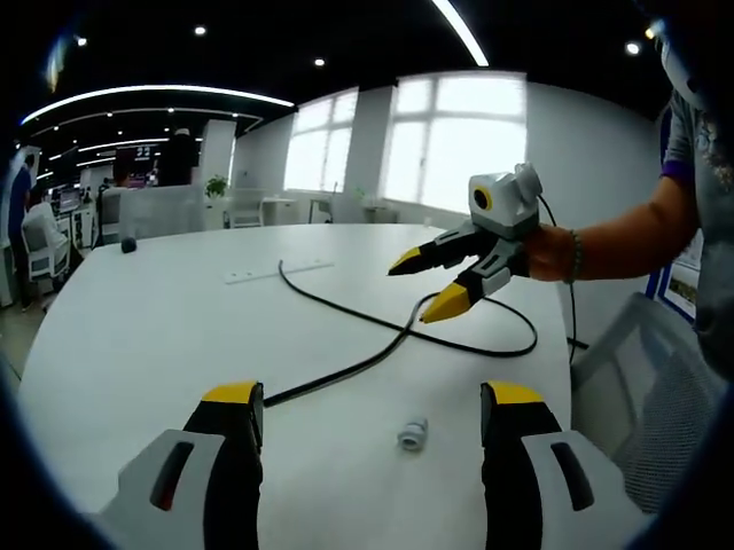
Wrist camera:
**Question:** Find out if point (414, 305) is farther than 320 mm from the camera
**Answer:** yep

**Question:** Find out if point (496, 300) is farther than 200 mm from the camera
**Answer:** yep

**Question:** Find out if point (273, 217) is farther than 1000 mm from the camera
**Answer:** yep

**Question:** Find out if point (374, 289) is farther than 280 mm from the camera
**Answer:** yep

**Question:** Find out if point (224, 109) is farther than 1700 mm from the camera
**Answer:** yep

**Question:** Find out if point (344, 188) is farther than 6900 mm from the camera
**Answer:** nope

